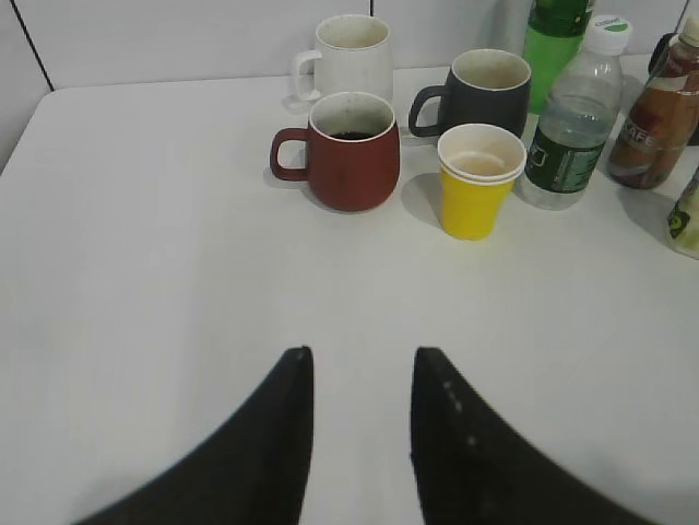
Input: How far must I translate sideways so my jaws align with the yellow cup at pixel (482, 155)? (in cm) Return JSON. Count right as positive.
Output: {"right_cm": 11.3}
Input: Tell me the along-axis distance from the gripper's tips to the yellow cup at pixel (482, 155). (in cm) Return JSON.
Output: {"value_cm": 37.8}
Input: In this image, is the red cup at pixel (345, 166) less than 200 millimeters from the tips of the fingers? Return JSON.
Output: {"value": false}
